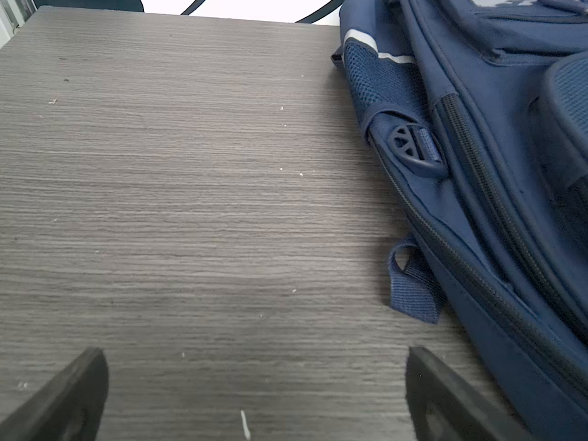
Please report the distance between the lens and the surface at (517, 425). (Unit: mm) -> 73 millimeters
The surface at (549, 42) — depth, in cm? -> 20.5 centimeters
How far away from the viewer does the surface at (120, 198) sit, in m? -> 0.193 meters
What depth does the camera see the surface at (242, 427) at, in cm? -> 14.2 centimeters
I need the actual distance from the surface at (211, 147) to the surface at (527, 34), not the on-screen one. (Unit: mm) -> 218 millimeters
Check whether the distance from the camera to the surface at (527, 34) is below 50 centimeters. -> yes
